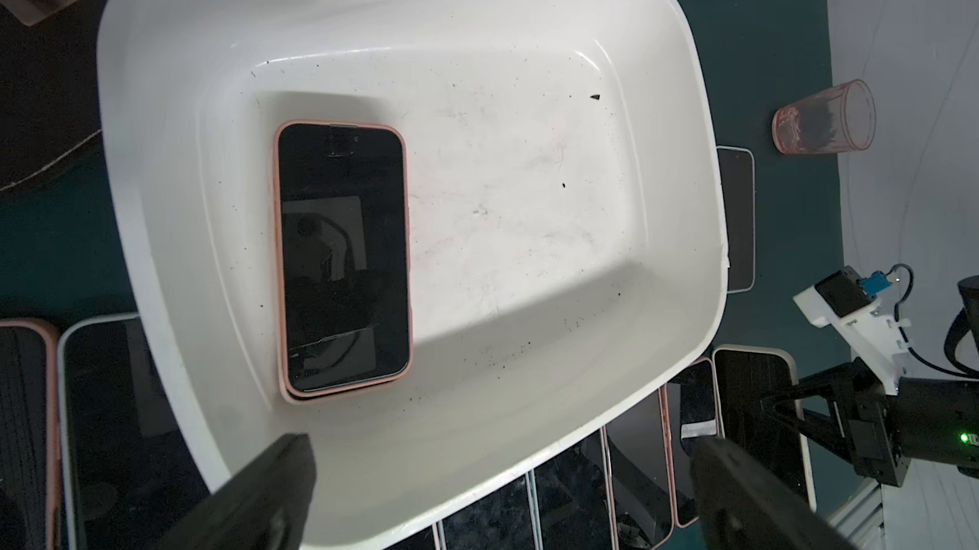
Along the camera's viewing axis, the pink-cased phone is 23.4 cm out.
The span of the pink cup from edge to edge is 6.5 cm.
